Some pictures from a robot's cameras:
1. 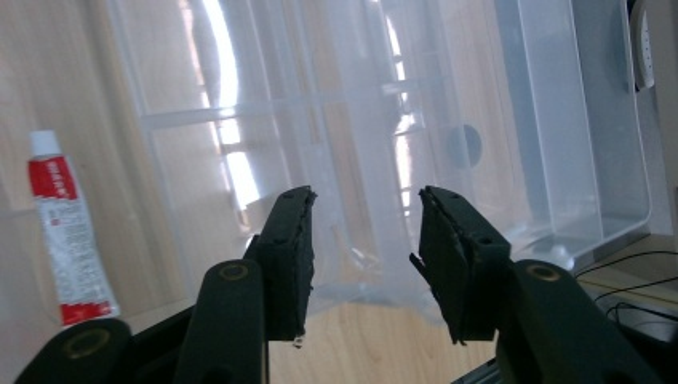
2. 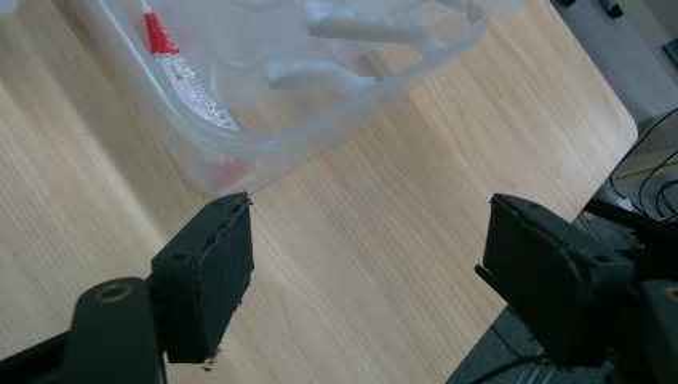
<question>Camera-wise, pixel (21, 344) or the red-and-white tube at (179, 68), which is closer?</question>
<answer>pixel (21, 344)</answer>
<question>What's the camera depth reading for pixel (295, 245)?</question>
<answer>0.227 meters</answer>
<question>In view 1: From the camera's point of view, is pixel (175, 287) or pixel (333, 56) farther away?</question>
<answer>pixel (333, 56)</answer>
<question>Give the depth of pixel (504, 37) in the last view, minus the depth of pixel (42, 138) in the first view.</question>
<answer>0.161 meters</answer>
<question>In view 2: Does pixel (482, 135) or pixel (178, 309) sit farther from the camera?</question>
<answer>pixel (482, 135)</answer>
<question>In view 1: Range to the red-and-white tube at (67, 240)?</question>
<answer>0.226 meters</answer>
